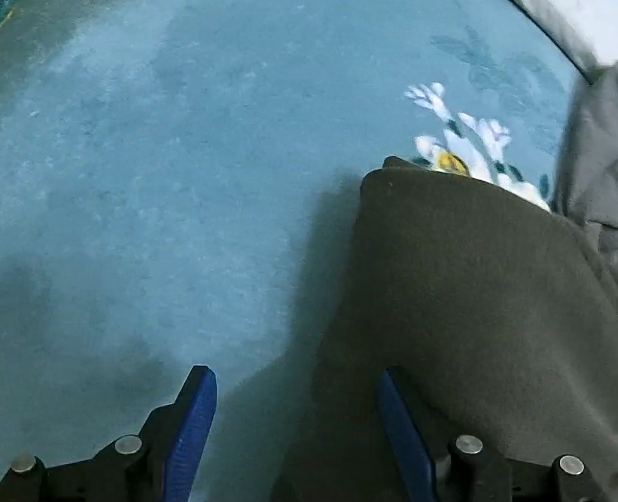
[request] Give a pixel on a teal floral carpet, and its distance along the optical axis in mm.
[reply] (177,137), 163 mm
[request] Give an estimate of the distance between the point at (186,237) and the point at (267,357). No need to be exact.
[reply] About 65 mm
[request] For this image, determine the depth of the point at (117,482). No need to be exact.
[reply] About 56 mm
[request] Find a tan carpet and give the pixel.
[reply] Not found
